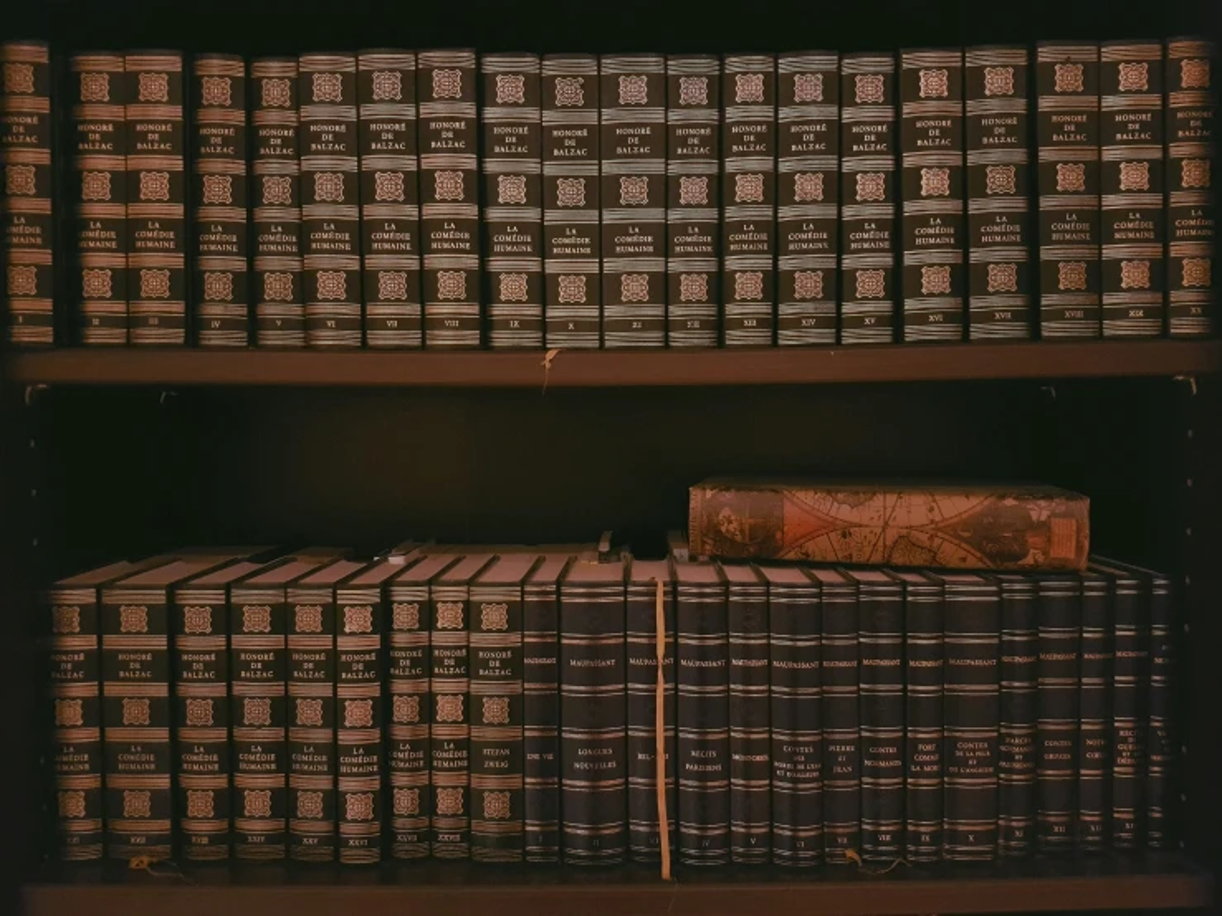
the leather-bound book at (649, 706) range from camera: 86 cm
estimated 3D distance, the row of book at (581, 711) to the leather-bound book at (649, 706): 5 cm
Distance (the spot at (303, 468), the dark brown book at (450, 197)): 33 cm
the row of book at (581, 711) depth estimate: 86 cm
